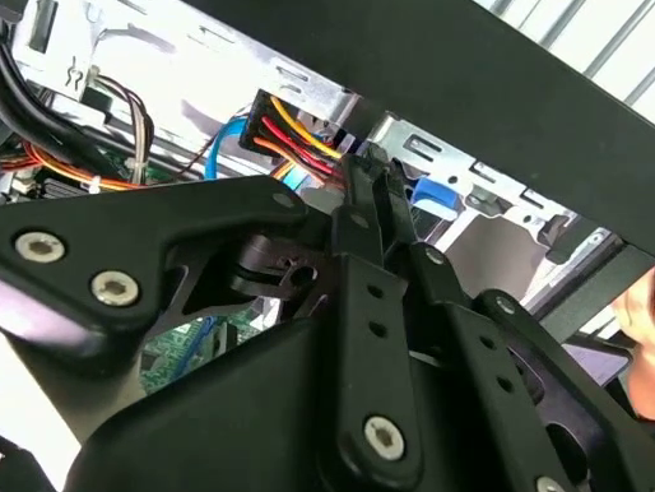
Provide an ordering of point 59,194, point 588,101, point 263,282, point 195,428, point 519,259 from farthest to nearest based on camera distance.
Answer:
point 59,194
point 519,259
point 588,101
point 263,282
point 195,428

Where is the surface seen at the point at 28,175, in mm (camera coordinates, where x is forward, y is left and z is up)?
(310, 186, 44)

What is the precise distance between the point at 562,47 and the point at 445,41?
221mm

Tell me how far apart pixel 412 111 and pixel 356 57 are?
22 mm

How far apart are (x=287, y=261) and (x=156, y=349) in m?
0.355

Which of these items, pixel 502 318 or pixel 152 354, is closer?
pixel 502 318

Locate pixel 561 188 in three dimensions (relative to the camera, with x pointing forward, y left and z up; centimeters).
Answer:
(16.0, -7.5, 1.9)

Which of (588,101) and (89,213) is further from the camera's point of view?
(588,101)

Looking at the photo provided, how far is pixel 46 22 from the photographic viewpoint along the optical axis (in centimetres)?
22.2

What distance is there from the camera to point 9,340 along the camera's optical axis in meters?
0.068

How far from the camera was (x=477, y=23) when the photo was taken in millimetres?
127

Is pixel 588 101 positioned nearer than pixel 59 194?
Yes

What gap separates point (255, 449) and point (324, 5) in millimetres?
104

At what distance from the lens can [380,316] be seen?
0.088 metres

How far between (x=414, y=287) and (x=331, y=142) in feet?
0.209

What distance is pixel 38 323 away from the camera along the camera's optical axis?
0.066 meters

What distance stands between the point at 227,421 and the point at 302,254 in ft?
0.167

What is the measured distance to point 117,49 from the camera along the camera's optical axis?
288mm

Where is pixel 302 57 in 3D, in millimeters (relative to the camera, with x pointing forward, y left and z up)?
(130, 6, 49)

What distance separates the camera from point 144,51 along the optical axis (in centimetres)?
29.0

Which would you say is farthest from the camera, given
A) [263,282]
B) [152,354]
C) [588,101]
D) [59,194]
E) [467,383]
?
[152,354]

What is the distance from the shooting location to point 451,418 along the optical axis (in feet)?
0.278

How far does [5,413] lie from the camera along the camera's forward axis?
74 millimetres
